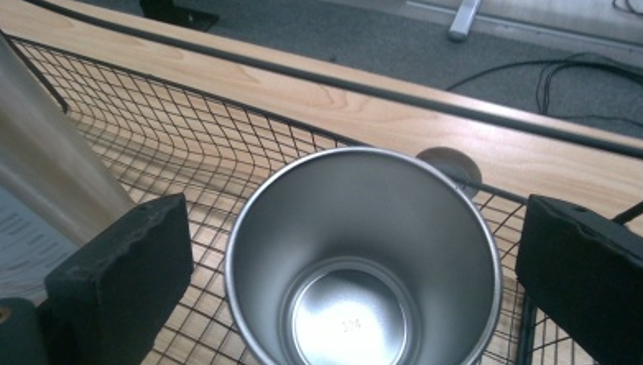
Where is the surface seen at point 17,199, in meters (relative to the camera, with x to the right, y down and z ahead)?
(-0.121, 0.007, 0.141)

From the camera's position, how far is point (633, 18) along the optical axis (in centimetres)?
141.0

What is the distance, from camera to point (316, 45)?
138.1 cm

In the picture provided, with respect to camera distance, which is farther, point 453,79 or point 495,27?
point 495,27

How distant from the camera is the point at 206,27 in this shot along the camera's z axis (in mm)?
1454

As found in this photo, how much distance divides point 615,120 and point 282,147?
1298mm

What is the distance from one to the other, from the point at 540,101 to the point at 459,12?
49.3 cm

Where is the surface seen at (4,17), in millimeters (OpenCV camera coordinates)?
(-344, -179, 389)

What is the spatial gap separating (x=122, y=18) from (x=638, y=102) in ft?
4.835

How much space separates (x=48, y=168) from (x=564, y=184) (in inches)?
11.83

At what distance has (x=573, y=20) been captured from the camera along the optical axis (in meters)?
1.420

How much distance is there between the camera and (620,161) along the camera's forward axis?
0.843 feet

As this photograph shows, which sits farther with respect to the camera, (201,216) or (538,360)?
(201,216)

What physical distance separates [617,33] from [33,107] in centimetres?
182.4

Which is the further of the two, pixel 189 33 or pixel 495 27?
pixel 495 27

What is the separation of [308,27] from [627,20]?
1.254 m

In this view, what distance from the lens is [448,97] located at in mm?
295

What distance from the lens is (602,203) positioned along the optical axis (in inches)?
9.41

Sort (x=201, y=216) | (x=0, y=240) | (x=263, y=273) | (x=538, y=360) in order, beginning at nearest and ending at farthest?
(x=263, y=273) → (x=0, y=240) → (x=538, y=360) → (x=201, y=216)

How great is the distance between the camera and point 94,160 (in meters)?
0.185

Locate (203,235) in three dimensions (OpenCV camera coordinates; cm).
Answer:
(-7.7, 3.5, 23.2)

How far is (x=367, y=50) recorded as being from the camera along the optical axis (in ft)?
4.439

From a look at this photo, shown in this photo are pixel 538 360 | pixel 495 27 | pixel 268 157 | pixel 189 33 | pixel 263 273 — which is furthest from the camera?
pixel 495 27
